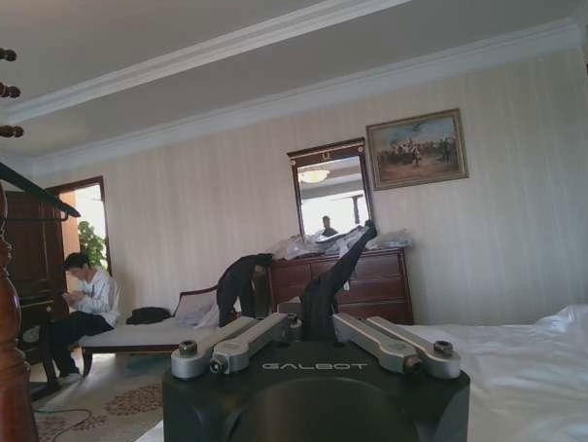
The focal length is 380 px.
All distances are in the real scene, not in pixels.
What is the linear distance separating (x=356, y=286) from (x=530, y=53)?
2.436m

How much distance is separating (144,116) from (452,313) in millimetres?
3538

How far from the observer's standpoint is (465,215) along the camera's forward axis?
334.2 cm

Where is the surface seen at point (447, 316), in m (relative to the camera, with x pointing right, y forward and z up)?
(1.342, 3.356, -0.839)

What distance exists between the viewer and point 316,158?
12.127 ft

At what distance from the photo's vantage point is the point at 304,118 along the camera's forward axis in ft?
12.458

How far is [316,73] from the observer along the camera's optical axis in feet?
11.360

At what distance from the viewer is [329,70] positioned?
11.337 feet

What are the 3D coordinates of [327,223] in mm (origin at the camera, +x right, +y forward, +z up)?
(313, 3654, -24)

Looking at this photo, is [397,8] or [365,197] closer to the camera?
[397,8]

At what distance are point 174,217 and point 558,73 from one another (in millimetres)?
3841

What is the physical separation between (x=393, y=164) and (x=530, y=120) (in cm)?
115.3

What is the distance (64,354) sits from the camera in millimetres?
3425

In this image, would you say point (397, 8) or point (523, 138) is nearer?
point (397, 8)

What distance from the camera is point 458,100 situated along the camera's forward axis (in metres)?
3.378

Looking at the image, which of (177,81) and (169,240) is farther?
(169,240)

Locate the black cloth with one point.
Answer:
(341, 272)

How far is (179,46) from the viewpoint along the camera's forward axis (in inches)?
115.47
